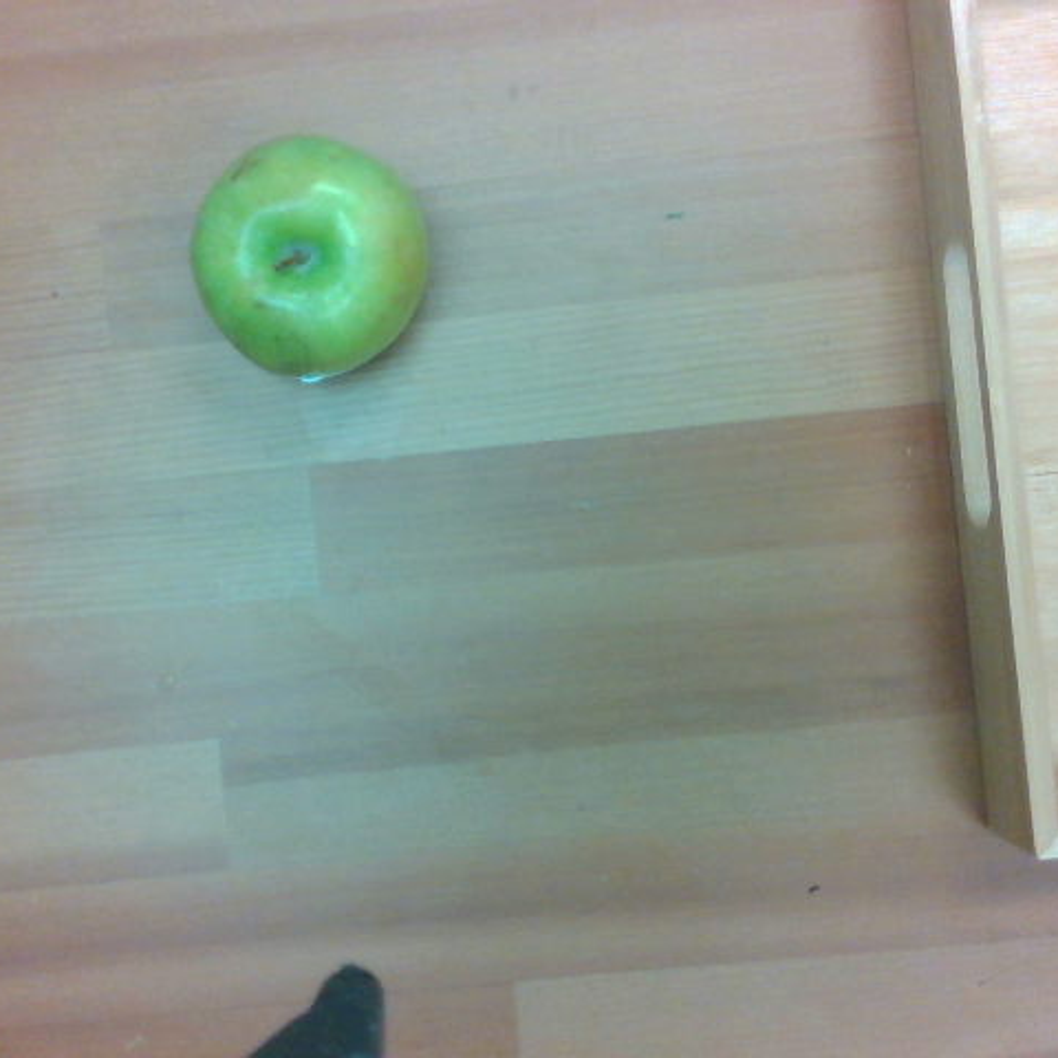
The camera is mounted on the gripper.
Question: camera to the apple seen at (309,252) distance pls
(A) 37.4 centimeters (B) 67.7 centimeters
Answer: (A)

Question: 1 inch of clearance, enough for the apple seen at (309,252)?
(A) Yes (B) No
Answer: (B)

